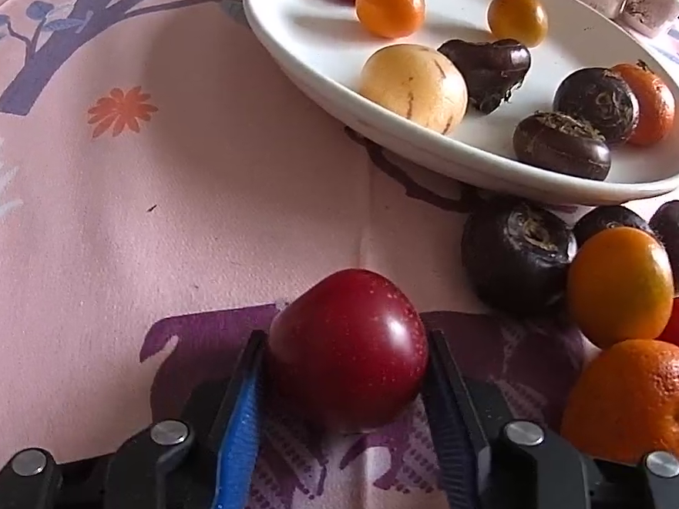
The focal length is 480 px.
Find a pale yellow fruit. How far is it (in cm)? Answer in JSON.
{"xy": [412, 81], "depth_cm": 16.1}
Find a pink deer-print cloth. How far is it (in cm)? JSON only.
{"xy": [35, 212], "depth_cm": 14.5}
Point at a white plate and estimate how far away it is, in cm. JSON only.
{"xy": [314, 35], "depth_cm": 22.9}
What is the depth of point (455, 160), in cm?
14.4
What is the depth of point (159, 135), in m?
0.178
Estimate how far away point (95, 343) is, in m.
0.122
